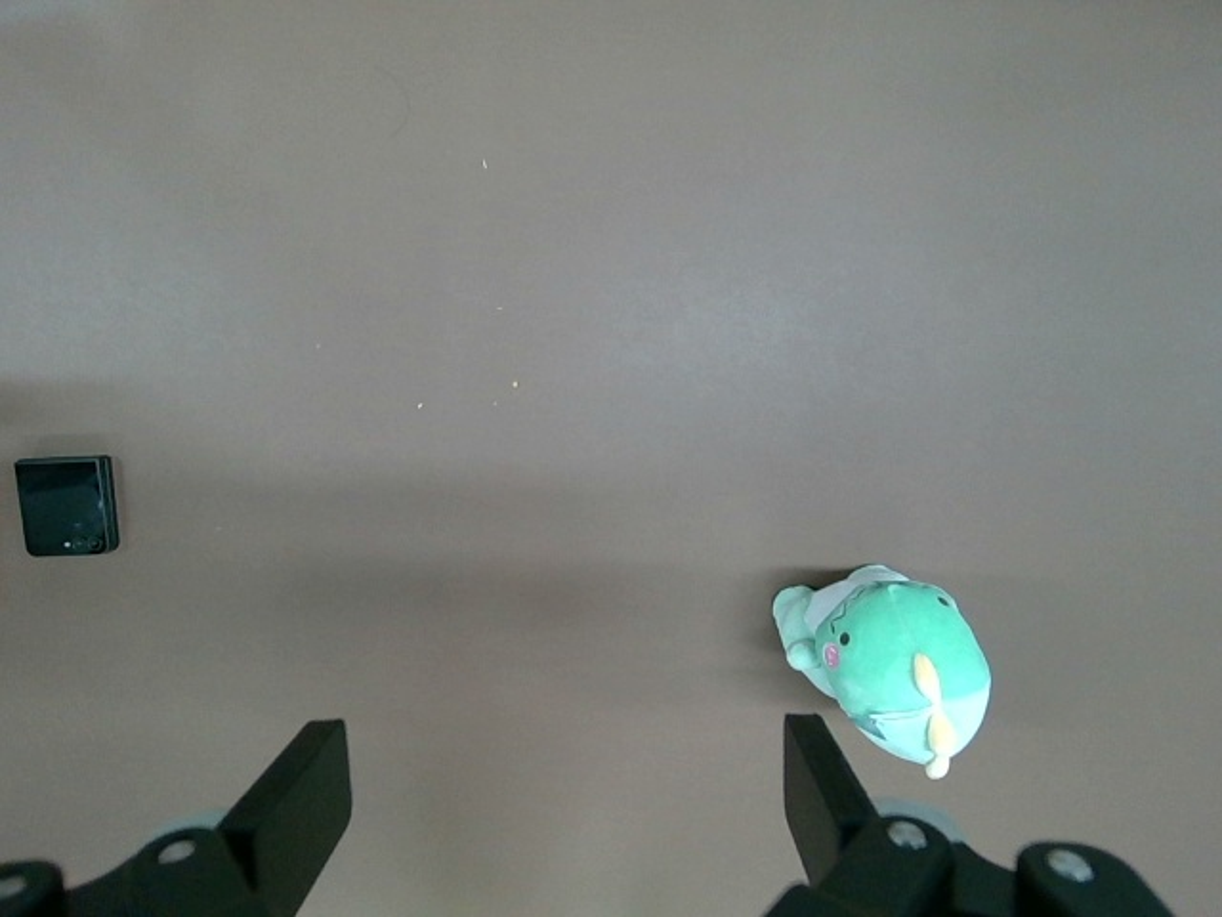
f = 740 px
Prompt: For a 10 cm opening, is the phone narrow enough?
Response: Yes.

